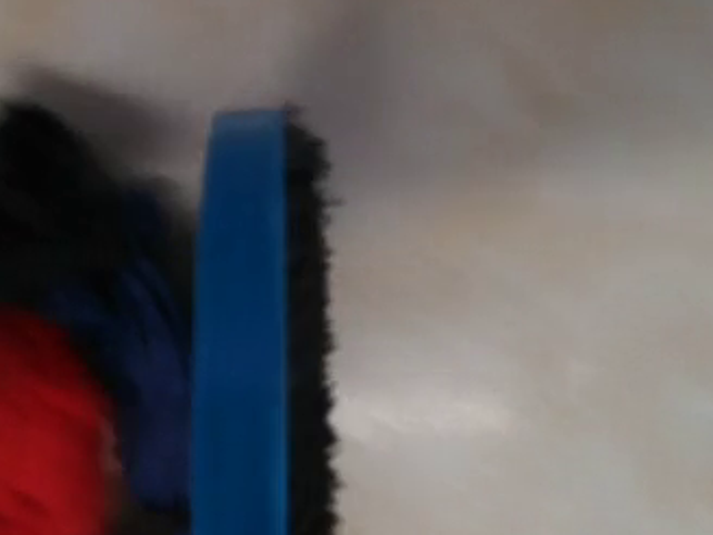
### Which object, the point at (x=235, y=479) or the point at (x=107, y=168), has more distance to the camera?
the point at (x=107, y=168)

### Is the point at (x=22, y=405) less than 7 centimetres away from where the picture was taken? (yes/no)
no

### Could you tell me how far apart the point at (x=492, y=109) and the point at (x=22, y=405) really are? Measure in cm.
8.5 centimetres

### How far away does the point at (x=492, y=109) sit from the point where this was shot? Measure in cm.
17.1 centimetres

